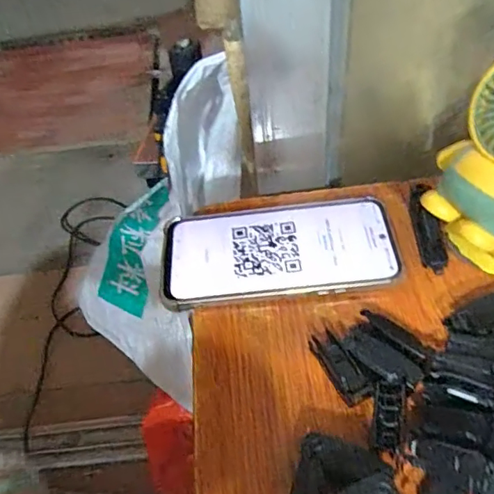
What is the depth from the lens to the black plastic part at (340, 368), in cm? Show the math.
Opposite edges: (313, 335), (363, 400)
Actual size parallel to the image plane ≈ 5.0 cm
Apparent size = √((363 - 313)² + (400 - 335)²) = 82 px
Focal length ≈ 500 px
Distance from the camera = focal length · actual size / apparent size = 500 · 5.0 / 82 = 30.5 cm
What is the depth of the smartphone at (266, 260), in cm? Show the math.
Opposite edges: (161, 272), (395, 244)
Actual size parallel to the image plane ≈ 17.2 cm
Apparent size = √((395 - 161)² + (272 - 244)²) = 236 px
Distance from the camera = focal length · actual size / apparent size = 500 · 17.2 / 236 = 36.4 cm
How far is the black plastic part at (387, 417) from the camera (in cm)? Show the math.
Opposite edges: (391, 383), (383, 451)
Actual size parallel to the image plane ≈ 3.8 cm
Apparent size = √((391 - 383)² + (451 - 383)²) = 68 px
Distance from the camera = focal length · actual size / apparent size = 500 · 3.8 / 68 = 27.9 cm
